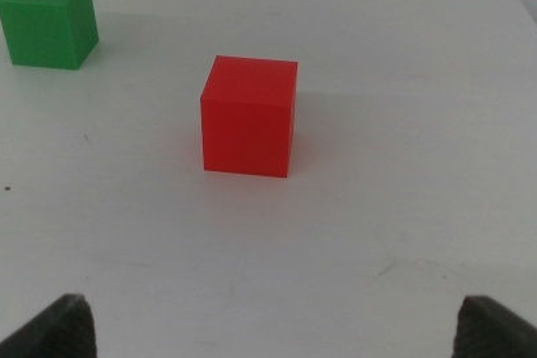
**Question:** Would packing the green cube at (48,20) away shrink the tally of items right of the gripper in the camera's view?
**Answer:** no

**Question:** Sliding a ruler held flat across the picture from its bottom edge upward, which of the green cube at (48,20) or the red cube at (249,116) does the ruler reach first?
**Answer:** the red cube

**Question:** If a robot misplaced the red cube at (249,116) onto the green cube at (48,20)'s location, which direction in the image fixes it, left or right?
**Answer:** right

